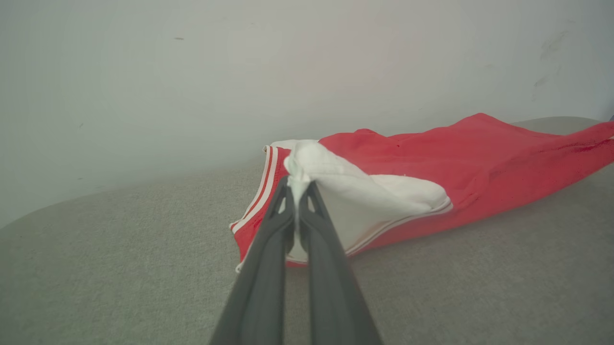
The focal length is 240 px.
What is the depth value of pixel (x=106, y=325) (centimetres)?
17.5 centimetres.
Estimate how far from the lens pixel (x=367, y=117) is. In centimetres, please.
52.3 centimetres.
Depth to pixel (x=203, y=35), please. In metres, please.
0.371 metres.
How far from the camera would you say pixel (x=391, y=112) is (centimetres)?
52.9 centimetres.
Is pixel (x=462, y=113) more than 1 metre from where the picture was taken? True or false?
False.
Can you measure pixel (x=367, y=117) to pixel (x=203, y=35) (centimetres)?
35.4 centimetres.
